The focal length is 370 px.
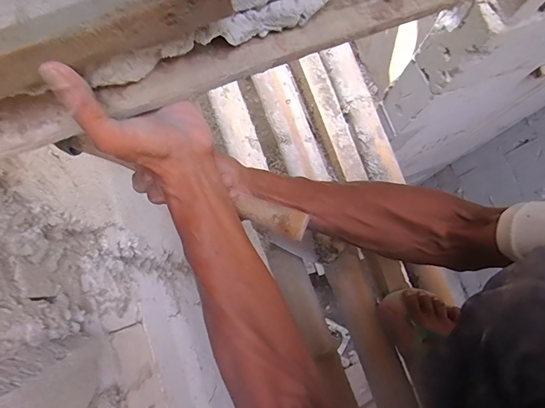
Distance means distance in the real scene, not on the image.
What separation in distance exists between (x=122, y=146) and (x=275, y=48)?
0.168 metres

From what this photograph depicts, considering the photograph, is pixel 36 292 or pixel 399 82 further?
pixel 399 82

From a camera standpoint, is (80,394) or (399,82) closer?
(80,394)

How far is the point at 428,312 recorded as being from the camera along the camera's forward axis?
0.575 meters

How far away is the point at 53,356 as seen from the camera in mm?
465

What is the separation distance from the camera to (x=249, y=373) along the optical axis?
12.03 inches

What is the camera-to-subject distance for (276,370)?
12.30 inches

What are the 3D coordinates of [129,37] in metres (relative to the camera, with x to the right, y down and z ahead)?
(-0.105, -0.122, 0.272)

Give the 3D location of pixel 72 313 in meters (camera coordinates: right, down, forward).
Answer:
(-0.294, 0.160, 0.546)

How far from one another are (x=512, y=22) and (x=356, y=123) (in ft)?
0.838

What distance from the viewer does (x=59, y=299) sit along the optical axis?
533mm

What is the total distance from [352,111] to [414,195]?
10.73 inches

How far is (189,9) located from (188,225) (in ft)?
0.562

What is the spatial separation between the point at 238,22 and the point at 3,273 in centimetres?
39.6

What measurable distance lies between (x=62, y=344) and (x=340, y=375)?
0.411 meters

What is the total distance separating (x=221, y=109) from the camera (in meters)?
0.637

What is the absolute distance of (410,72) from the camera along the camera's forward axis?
769mm

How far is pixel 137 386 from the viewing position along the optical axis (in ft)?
2.288

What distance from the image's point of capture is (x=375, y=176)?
2.072 feet

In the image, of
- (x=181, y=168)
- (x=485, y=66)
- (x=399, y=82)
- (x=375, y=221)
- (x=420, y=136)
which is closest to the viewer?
(x=181, y=168)

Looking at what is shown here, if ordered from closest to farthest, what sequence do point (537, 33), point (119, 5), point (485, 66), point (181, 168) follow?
point (119, 5) → point (181, 168) → point (537, 33) → point (485, 66)

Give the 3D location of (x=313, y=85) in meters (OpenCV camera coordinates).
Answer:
(0.069, -0.201, 0.633)

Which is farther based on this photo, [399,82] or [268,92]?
[399,82]
